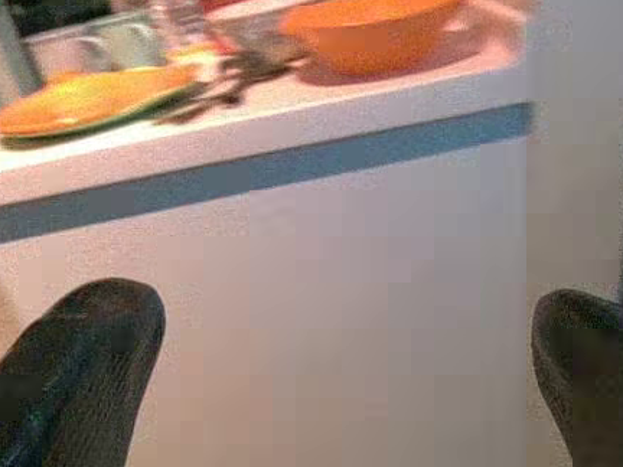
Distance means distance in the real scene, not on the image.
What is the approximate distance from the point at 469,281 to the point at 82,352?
0.584 m

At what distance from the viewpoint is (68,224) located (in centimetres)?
57.6

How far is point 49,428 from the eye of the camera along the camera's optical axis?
62mm

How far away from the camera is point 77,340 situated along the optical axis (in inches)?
2.88

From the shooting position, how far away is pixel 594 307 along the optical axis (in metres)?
0.088

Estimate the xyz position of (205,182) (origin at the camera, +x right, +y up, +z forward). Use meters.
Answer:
(-0.102, 0.048, 0.559)

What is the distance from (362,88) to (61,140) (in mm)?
296

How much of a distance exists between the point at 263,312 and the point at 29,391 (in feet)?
1.880

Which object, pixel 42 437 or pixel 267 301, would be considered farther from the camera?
pixel 267 301

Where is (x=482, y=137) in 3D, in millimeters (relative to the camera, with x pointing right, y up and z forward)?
(157, 88, 542)

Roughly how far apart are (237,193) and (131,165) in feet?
0.332

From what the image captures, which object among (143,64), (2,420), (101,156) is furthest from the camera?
(143,64)

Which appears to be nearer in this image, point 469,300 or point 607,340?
point 607,340

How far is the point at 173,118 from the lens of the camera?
0.555 meters

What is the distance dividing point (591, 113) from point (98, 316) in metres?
0.531

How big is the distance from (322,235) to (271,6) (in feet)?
1.161

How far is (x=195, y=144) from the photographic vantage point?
0.529 meters

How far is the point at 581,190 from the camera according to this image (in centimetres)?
55.6

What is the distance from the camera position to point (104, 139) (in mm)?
545

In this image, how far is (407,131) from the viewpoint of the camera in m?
0.538

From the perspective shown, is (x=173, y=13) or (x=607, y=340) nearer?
(x=607, y=340)

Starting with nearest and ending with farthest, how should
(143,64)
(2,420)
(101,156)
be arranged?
(2,420) < (101,156) < (143,64)

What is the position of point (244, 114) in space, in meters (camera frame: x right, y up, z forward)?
(-0.061, 0.107, 0.530)
